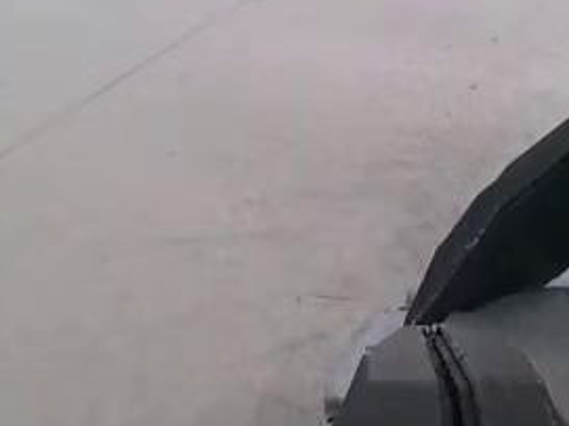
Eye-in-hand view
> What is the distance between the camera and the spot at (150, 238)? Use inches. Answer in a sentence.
The estimated depth of the spot at (150, 238) from the camera is 10.6 inches.
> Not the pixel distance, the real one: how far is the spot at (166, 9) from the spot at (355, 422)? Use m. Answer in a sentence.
The vector from the spot at (166, 9) to the spot at (355, 422) has a length of 0.432 meters.
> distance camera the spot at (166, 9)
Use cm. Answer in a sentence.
Seen from the camera, the spot at (166, 9) lies at a depth of 47.7 centimeters.
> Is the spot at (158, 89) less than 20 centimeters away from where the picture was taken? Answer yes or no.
No
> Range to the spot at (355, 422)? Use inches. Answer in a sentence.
From the lens, the spot at (355, 422) is about 2.8 inches away.
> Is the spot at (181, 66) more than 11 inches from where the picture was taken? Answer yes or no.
Yes
